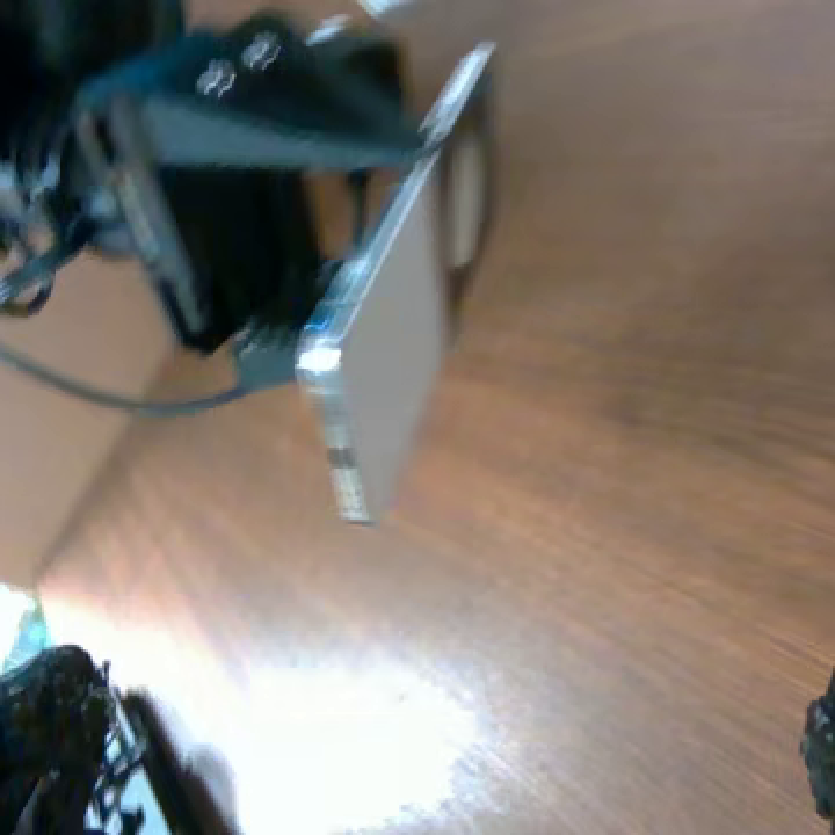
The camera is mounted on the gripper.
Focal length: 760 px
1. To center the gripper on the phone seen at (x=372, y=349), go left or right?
left
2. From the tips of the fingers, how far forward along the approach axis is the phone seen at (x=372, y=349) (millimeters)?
115
